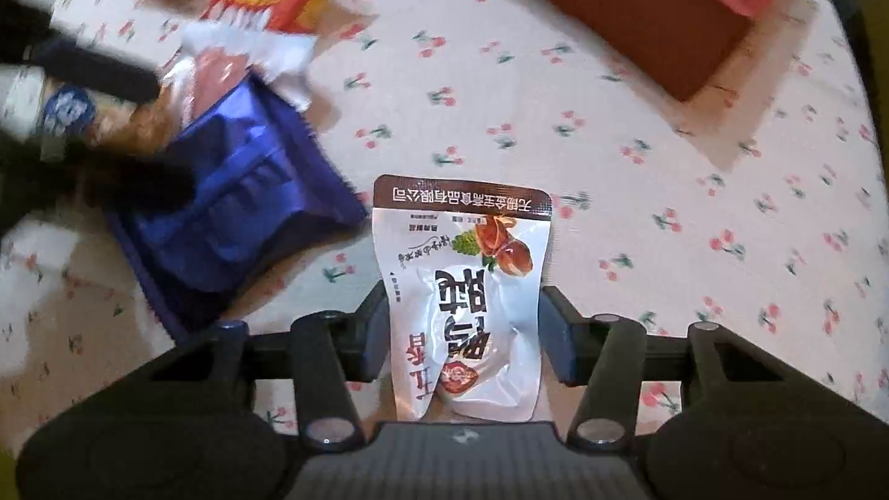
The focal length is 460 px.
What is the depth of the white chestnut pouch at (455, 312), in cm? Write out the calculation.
Actual size ≈ 7.3 cm
Endpoints: (449, 404), (464, 181)
Size in the image = √((464 − 449)² + (404 − 181)²) = 224 px
Distance from the camera = focal length × actual size ÷ size in the image = 460 × 7.3 ÷ 224 = 15.0 cm
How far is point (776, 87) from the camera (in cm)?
21.3
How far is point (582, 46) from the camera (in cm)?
21.5
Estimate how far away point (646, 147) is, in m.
0.197
